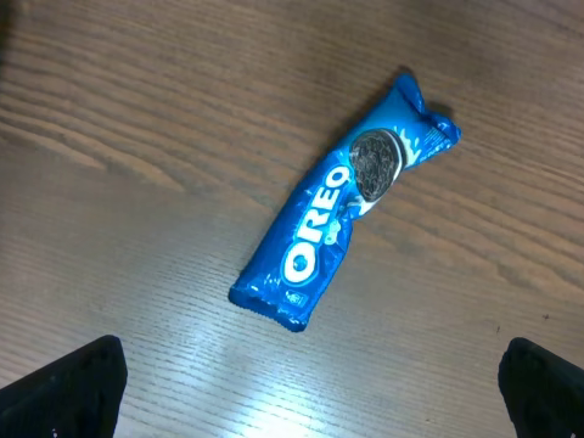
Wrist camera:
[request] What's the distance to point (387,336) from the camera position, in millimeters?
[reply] Roughly 298 mm.
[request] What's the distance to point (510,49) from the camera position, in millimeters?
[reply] Roughly 282 mm.
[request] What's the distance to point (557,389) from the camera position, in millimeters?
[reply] Roughly 72 mm.
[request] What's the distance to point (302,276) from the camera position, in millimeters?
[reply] Roughly 272 mm.
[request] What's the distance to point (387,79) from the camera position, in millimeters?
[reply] Roughly 287 mm.
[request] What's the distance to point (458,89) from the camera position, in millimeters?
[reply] Roughly 285 mm.
